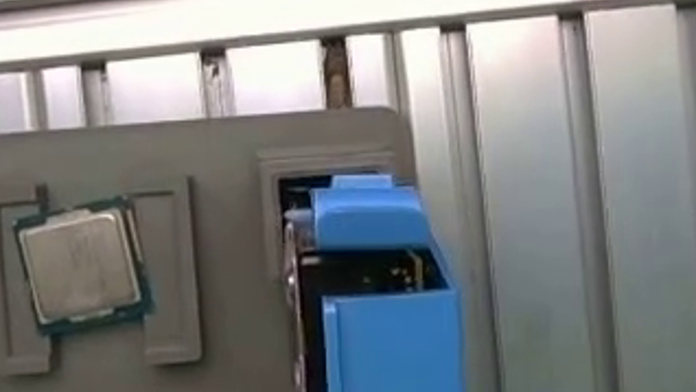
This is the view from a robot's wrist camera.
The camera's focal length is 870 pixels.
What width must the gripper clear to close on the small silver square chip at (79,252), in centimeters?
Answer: 3.3 centimeters
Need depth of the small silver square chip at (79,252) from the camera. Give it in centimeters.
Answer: 26.6 centimeters
